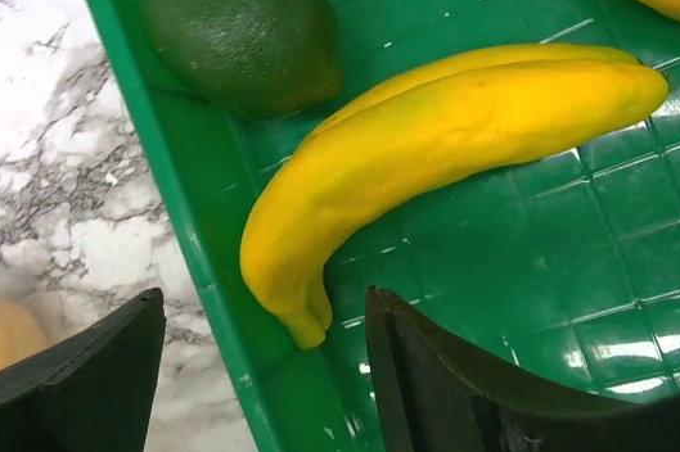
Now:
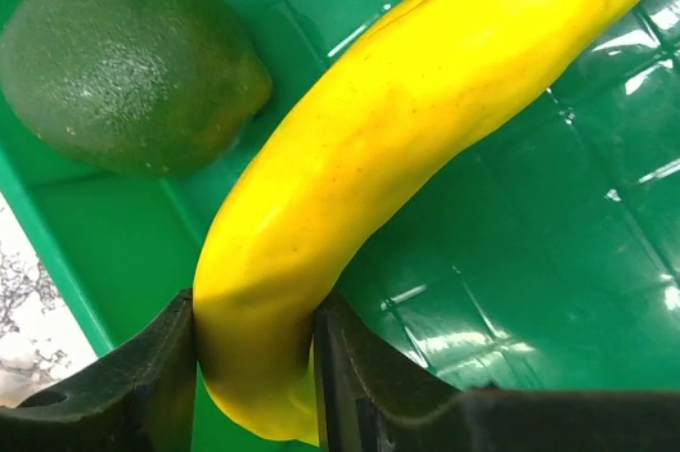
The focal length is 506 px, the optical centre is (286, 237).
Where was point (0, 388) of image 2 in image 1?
[0, 290]
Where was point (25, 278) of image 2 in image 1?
[59, 188]
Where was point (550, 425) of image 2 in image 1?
on the gripper
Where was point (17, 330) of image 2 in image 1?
[35, 237]
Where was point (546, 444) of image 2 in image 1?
on the gripper
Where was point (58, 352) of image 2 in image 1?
[75, 261]
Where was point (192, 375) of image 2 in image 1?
on the gripper
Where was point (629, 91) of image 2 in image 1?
hidden
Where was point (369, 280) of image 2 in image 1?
[389, 220]
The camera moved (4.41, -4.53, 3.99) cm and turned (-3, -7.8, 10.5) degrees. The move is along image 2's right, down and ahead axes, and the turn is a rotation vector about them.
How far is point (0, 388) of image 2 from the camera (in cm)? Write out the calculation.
In image 1: (0, 290)
Lens distortion: small
Corrected for the turn = (0, 290) rotated by (3, 7.8, -10.5) degrees = (97, 303)
Disparity in x = 97 − 0 = 97 px
Pixels from centre = 97 − 286 = -189 px
Depth = (focal length × move right − pixels from centre × move ahead) / disparity = (506 × 4.41 − (-189) × 3.99) / 97 = (2231.46 − (-754.11)) / 97 = 2985.57 / 97 = 30.8 cm
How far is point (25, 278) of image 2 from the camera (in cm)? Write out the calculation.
In image 1: (59, 188)
Lens distortion: small
Corrected for the turn = (59, 188) rotated by (3, 7.8, -10.5) degrees = (129, 199)
Disparity in x = 129 − 25 = 104 px
Pixels from centre = 129 − 286 = -157 px
Depth = (focal length × move right − pixels from centre × move ahead) / disparity = (506 × 4.41 − (-157) × 3.99) / 104 = (2231.46 − (-626.43)) / 104 = 2857.89 / 104 = 27.5 cm
